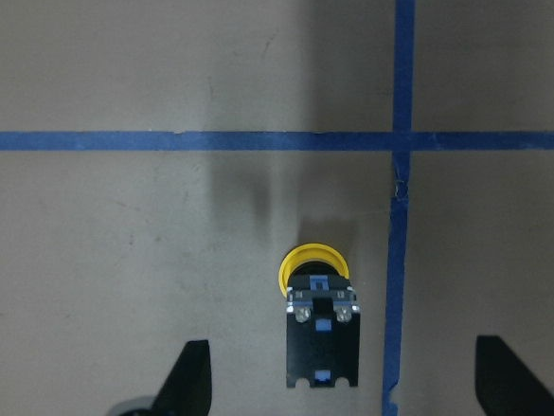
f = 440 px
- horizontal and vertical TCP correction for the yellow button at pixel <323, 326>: 0.6 cm left / 0.9 cm up
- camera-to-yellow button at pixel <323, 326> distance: 15.7 cm
